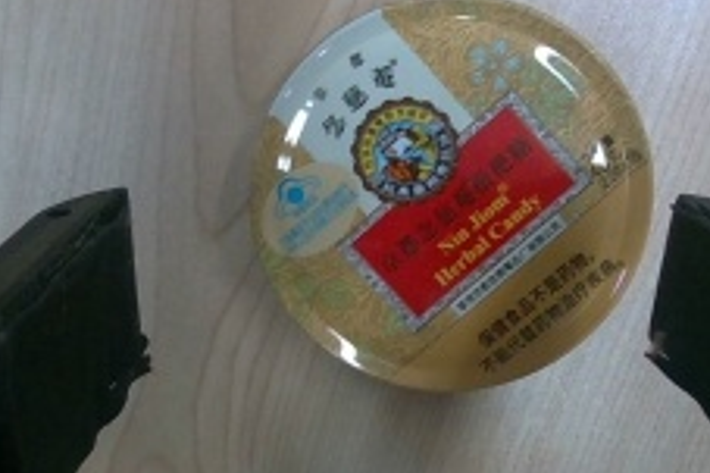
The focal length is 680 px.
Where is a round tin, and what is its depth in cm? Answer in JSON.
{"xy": [451, 202], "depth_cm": 11.8}
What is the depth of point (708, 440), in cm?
14.6
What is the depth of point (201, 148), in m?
0.14
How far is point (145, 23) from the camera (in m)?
0.14
